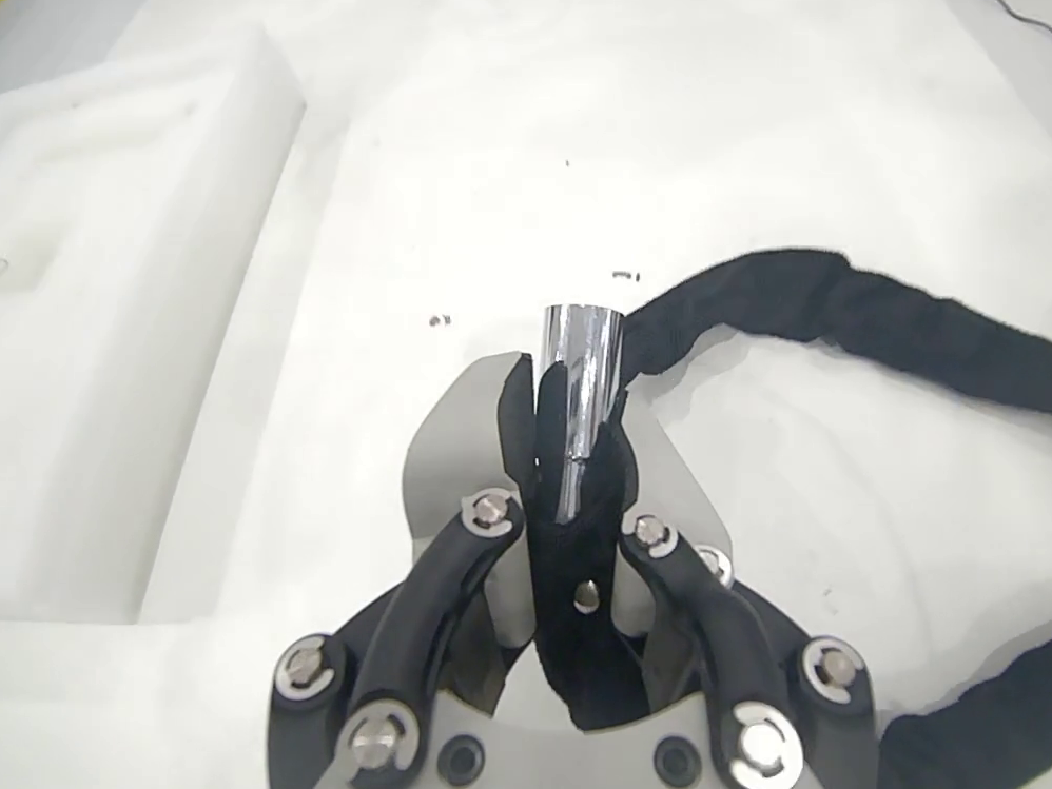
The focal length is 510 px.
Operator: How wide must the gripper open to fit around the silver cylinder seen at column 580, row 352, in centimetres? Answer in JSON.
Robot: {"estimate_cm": 1.6}
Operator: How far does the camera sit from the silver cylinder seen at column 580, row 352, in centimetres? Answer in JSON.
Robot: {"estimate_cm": 12.1}
